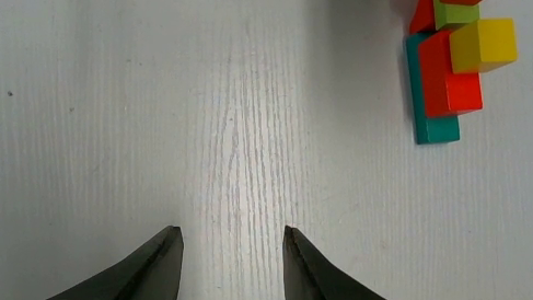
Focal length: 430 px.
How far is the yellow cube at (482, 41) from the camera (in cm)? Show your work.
Physical size ≈ 3.0 cm
Opposite edges: (480, 19), (486, 72)
Apparent size = √((486 - 480)² + (72 - 19)²) = 53 px
Depth = focal length · physical size / apparent size = 430 · 3.0 / 53 = 24.3 cm
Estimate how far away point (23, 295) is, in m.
0.24
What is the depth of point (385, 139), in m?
0.29
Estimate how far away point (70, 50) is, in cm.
25.3
